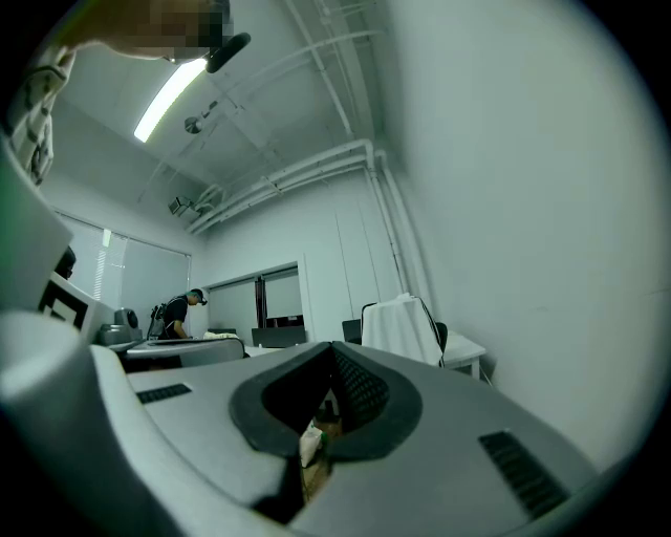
(1) Estimate, in the real 3D scene, the distance from the spot at pixel 354,194 to the spot at pixel 265,190. Give it in metres.
Solution: ~1.23 m
(2) Is the spot at pixel 354,194 nearer to the camera than the spot at pixel 285,198, or the other way round?
Solution: the spot at pixel 354,194
(3) Which one is closer to the lens, the spot at pixel 460,254 or the spot at pixel 265,190, in this image?
Solution: the spot at pixel 460,254
(4) Please give distance of the spot at pixel 460,254 from the spot at pixel 356,244. Give it in metres.
Solution: ~1.03 m
(5) distance the spot at pixel 408,176 and the spot at pixel 285,198
Give it in metres.
Solution: ~1.74 m
(6) Give me the depth of the spot at pixel 408,176. Give it in metres.
Solution: ~1.74 m
